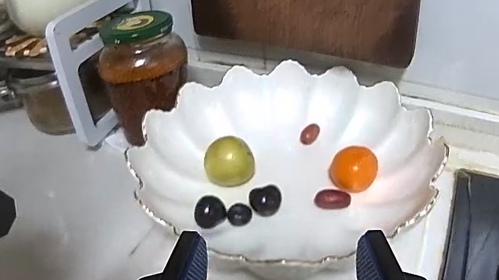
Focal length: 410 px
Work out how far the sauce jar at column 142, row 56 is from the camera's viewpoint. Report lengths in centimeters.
It's 39.4 centimeters away.

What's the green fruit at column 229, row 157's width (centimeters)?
roughly 4.7 centimeters

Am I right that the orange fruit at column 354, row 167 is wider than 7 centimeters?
No.

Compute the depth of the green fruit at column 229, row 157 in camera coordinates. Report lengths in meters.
It's 0.368 meters away.

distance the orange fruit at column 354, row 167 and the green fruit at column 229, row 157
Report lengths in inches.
About 4.5 inches.

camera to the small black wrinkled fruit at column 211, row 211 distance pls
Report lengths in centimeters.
33.7 centimeters from the camera.

